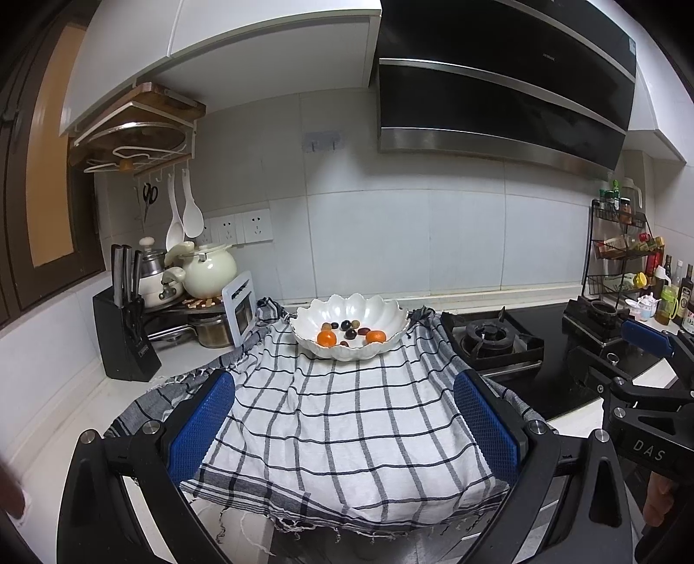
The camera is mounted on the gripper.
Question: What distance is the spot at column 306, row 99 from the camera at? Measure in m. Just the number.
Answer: 0.585

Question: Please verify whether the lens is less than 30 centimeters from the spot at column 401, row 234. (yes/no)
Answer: no

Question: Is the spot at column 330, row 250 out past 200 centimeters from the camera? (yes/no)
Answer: no

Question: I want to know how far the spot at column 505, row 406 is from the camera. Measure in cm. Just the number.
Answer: 7.7

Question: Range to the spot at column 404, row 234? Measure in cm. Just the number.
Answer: 72.1

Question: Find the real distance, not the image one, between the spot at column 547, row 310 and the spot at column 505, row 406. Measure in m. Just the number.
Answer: 0.857

